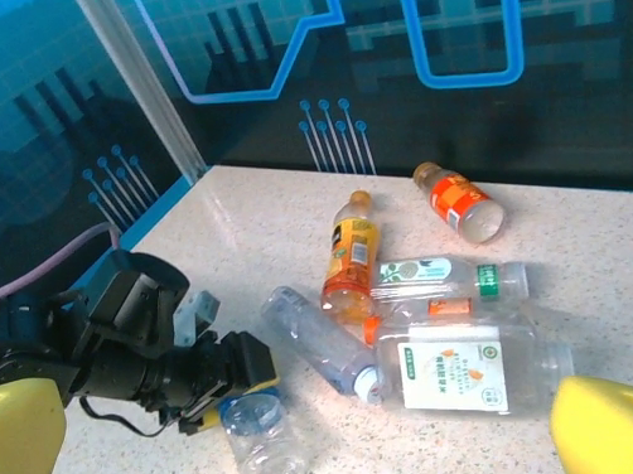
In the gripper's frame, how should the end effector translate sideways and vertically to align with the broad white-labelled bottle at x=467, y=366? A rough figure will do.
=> 142 mm to the right / 226 mm down.
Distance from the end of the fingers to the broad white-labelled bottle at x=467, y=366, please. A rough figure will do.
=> ~368 mm.
